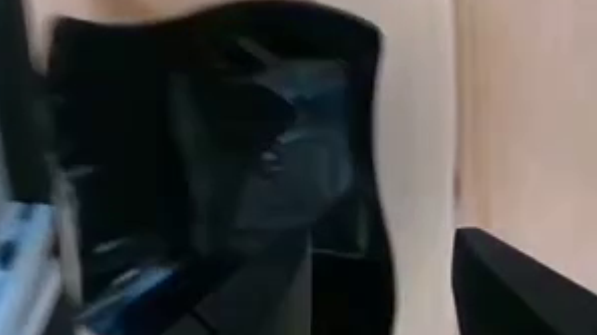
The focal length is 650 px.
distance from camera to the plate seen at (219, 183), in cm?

About 16.7 cm

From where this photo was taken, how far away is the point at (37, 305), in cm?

About 22.1 cm

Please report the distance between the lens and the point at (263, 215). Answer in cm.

About 16.6 cm

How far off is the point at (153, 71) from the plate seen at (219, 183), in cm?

About 3.3 cm

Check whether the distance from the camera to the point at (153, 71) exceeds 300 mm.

No

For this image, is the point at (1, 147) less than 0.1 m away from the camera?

No

